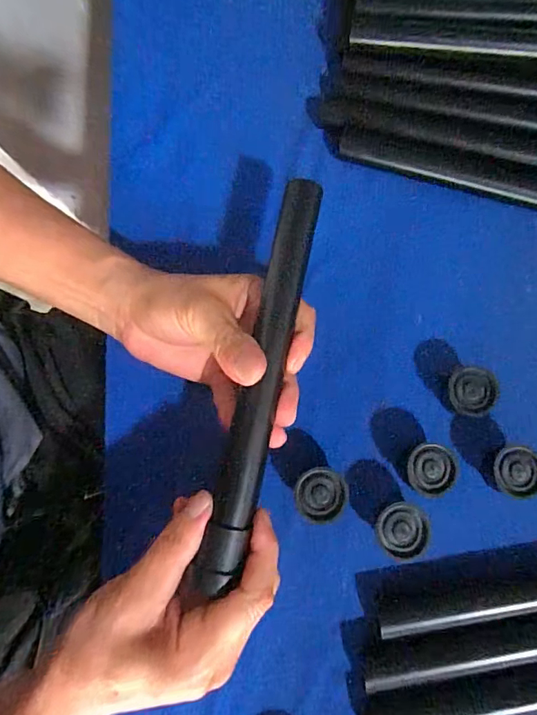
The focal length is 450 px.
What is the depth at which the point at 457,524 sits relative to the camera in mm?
314

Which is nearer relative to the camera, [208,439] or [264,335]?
[264,335]

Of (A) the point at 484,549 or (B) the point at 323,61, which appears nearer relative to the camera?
(A) the point at 484,549

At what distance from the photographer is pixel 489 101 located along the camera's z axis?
1.132ft

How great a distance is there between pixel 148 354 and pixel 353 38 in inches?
12.25

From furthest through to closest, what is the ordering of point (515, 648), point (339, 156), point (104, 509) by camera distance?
point (104, 509)
point (339, 156)
point (515, 648)

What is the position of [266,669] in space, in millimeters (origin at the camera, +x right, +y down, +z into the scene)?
(1, 206, 312)

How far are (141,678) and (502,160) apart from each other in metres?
0.415

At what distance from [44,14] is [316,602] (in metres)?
0.988

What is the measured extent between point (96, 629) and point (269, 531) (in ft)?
0.314

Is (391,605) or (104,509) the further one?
(104,509)

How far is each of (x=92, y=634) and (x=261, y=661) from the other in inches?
4.95

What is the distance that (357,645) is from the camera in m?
0.300

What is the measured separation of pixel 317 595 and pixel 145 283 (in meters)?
0.241

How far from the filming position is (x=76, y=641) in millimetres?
250

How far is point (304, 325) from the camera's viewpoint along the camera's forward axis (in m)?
0.281

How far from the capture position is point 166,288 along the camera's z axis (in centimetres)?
29.4

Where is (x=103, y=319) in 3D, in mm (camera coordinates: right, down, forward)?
(-112, -27, 327)

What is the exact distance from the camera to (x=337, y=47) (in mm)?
370

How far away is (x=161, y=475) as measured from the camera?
434 millimetres

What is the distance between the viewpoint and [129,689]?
23.7 centimetres

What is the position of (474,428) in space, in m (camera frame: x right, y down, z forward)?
(0.159, 0.054, 0.327)

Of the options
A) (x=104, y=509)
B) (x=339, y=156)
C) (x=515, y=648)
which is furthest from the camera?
(x=104, y=509)
